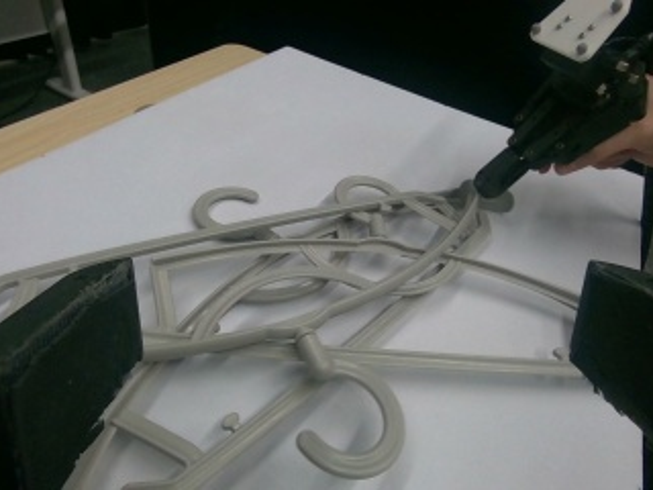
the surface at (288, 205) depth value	0.394 m
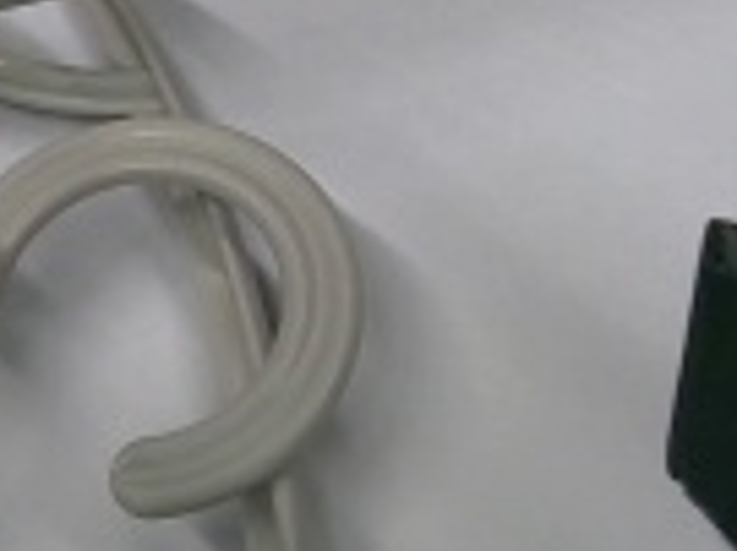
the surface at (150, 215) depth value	0.205 m
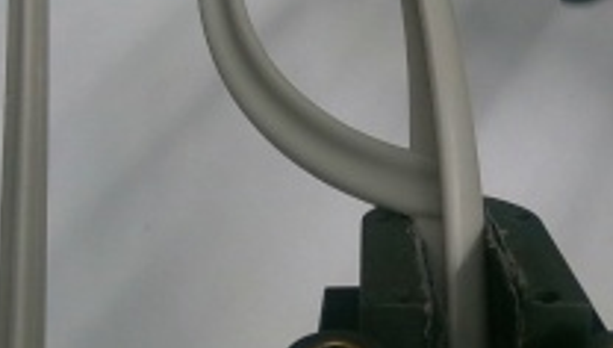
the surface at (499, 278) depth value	0.082 m
